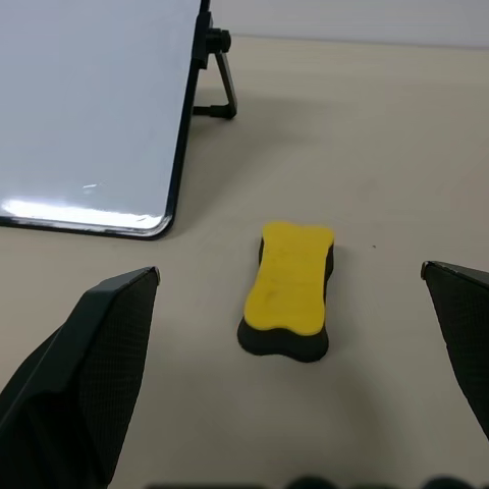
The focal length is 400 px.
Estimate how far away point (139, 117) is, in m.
0.229
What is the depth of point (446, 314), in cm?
9.4
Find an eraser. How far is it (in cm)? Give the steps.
Location: (287, 287)
Edges: (252, 287), (325, 296)
Size in the image = sqrt((325 - 252)**2 + (296 - 287)**2) = 74 px
Actual size ~ 3.0 cm
Distance = focal length * actual size / size in the image = 400 * 3.0 / 74 = 16.2 cm
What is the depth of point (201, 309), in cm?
18.2
